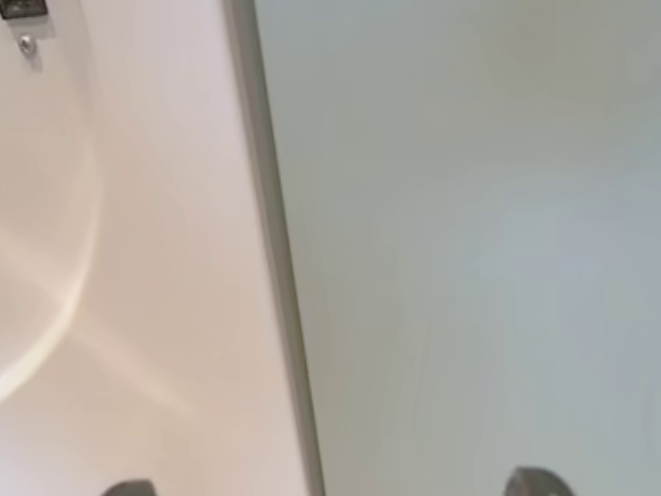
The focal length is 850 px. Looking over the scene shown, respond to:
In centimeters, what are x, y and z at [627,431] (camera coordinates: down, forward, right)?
(9.9, 44.4, 15.9)

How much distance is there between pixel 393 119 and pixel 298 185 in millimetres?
53

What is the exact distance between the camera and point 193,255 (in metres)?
0.423

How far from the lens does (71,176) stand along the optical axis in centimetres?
43.1

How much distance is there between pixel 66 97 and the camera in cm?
41.0

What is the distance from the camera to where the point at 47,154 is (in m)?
0.427

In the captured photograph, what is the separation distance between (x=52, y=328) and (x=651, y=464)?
34.2 cm

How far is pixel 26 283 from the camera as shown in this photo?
0.465 m

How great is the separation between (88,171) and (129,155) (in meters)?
0.036

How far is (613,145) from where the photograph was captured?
0.373m

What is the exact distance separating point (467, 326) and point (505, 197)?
0.072 m

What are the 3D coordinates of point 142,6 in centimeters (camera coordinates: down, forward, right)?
(-9.8, 36.8, -7.9)

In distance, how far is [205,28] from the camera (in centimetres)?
36.9

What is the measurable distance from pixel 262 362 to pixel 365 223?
10.2 cm

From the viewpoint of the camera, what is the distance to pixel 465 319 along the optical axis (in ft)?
1.386

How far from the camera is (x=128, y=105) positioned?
0.390 meters

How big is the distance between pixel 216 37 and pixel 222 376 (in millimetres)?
181

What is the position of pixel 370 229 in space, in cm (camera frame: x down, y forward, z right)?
(-0.7, 40.5, 1.8)
